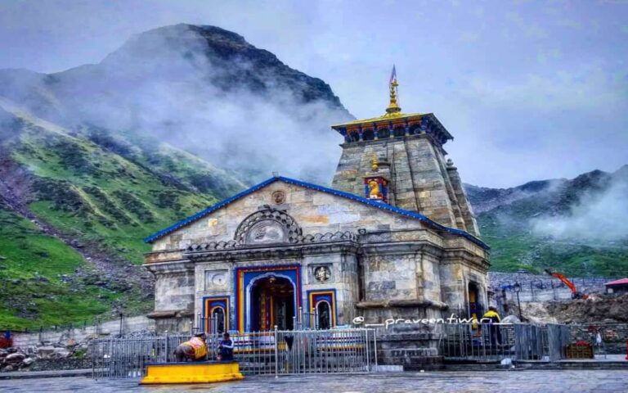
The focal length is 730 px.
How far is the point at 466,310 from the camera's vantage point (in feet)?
108

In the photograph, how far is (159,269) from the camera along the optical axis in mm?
35125

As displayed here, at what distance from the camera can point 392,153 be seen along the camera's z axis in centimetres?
3812

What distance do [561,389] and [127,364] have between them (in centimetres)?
1500

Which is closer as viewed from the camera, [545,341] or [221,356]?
[221,356]

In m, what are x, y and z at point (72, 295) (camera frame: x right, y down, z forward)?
(-23.33, 9.59, 70.31)

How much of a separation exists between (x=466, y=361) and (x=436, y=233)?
925 cm

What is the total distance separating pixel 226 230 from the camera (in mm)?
33594

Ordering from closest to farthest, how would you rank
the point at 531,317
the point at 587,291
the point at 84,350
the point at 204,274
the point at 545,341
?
the point at 545,341 → the point at 204,274 → the point at 84,350 → the point at 531,317 → the point at 587,291

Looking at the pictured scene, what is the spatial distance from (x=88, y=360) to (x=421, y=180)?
18.6 meters

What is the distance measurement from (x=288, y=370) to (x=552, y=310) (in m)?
42.9

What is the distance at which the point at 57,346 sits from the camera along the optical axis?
42375mm

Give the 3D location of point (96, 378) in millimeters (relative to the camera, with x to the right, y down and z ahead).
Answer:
(-7237, 6043, 24188)

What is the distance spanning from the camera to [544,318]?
198 ft

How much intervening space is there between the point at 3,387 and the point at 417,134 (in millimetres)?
24314

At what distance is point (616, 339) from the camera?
43.2 metres

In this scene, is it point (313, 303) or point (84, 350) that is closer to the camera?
point (313, 303)

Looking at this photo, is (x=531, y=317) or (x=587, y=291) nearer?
(x=531, y=317)

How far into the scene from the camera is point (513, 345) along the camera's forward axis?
83.0 ft

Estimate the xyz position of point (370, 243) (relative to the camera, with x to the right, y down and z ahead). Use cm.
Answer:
(243, 201, 3119)

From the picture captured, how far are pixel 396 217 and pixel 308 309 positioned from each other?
5.43 m

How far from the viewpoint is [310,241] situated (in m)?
31.1

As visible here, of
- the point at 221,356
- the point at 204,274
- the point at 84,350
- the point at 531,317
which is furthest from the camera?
the point at 531,317
